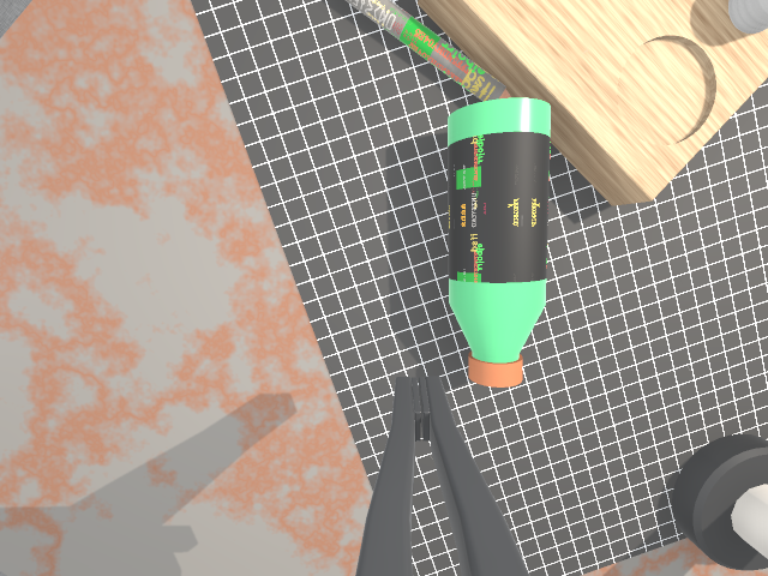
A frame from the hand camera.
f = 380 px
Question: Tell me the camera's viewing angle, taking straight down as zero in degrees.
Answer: 8°

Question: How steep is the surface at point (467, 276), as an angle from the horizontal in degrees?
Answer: 53°

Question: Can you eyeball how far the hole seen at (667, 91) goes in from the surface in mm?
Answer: 4 millimetres

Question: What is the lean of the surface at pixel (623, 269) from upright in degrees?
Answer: 90°

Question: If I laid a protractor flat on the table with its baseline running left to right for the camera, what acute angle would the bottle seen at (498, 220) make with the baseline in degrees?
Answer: 88°

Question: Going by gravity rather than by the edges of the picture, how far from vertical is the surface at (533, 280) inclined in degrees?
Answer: 65°

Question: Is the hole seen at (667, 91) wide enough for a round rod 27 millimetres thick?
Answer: yes

